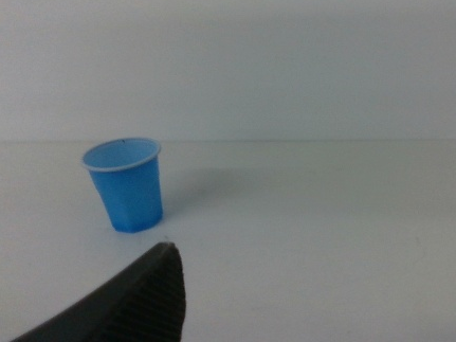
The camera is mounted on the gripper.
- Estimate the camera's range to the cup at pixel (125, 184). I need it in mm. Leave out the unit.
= 443
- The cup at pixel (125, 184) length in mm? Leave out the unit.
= 95
